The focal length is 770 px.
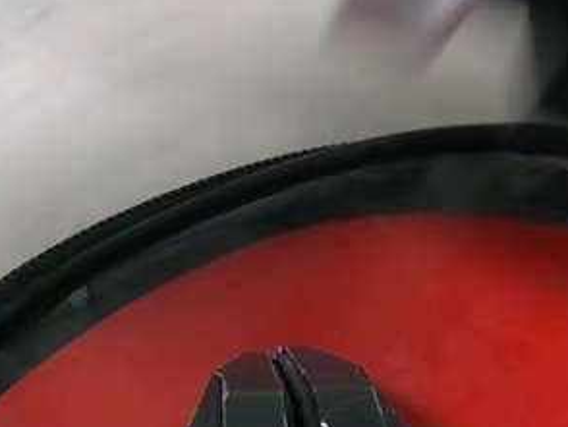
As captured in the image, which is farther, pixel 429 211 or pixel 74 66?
pixel 74 66

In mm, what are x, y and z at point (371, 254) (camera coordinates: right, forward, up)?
(13, 116, -6)

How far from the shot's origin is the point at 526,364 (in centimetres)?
10.9

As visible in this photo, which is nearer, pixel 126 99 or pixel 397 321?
pixel 397 321

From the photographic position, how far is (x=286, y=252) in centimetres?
11.4

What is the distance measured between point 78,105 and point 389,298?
0.082 m

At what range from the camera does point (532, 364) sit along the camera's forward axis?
10.9cm

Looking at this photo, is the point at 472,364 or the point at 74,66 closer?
the point at 472,364

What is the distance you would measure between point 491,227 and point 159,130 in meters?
0.067

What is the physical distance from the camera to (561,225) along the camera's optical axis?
12.2cm

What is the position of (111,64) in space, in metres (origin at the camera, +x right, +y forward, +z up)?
(-0.038, 0.167, 0.032)

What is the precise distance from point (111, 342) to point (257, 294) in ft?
0.072

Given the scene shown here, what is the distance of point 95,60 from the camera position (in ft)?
0.550

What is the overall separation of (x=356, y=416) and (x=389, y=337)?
0.104 ft

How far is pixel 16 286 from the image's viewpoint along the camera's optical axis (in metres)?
0.105

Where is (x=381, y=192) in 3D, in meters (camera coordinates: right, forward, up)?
(0.015, 0.122, 0.003)

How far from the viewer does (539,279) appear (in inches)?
4.60

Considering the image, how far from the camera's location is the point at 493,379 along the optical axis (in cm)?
10.7

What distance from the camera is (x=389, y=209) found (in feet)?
0.396

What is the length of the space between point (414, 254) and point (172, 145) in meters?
0.056
